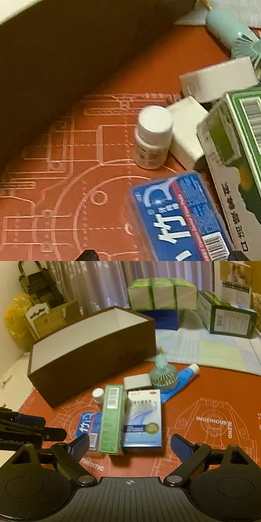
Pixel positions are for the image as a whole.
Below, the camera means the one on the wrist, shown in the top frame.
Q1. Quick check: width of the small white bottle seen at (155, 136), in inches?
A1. About 1.0 in

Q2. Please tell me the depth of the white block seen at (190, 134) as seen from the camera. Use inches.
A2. About 10.8 in

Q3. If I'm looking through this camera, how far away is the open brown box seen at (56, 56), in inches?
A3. About 9.6 in

